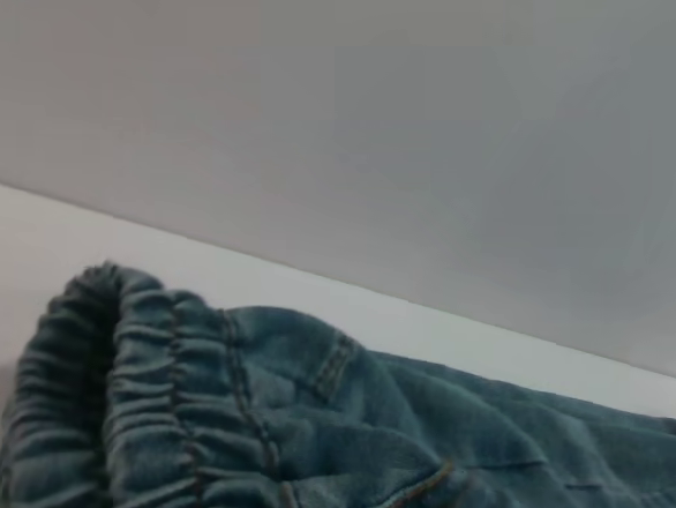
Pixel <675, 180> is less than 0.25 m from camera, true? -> No
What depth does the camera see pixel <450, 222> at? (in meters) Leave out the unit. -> 0.407
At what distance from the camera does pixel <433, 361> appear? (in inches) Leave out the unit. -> 15.7
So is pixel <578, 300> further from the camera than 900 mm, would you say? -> No
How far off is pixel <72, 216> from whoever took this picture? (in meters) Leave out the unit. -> 0.320
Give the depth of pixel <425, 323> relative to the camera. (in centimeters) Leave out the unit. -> 43.3
